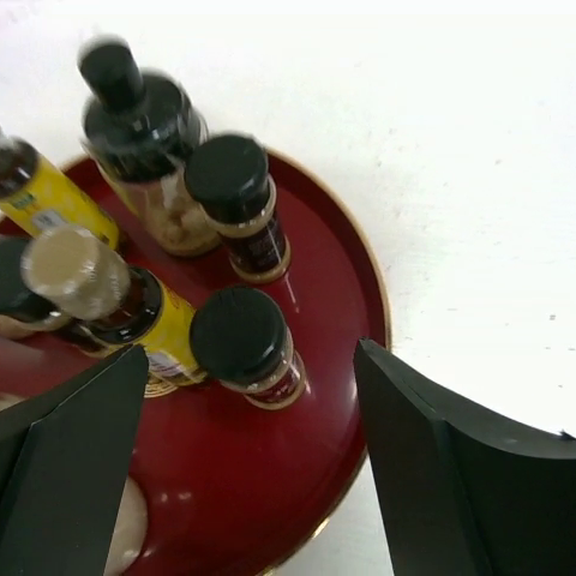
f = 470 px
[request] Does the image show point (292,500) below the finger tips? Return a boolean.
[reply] True.
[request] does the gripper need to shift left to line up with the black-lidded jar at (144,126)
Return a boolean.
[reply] True
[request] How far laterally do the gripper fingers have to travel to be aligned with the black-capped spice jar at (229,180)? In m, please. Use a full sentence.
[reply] Relative to the jaws, the side-to-side position of the black-capped spice jar at (229,180) is 0.011 meters left.
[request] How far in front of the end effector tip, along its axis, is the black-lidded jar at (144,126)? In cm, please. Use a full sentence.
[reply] The remaining forward travel before the fingers are even with the black-lidded jar at (144,126) is 12.9 centimeters.
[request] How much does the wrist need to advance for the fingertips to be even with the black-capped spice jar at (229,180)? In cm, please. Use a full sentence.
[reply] The remaining forward travel before the fingers are even with the black-capped spice jar at (229,180) is 10.0 centimeters.
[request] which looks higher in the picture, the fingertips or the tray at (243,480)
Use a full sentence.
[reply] The fingertips are higher in the picture.
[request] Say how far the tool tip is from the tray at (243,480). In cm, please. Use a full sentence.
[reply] The separation between the fingertips and the tray at (243,480) measures 15.1 centimeters.
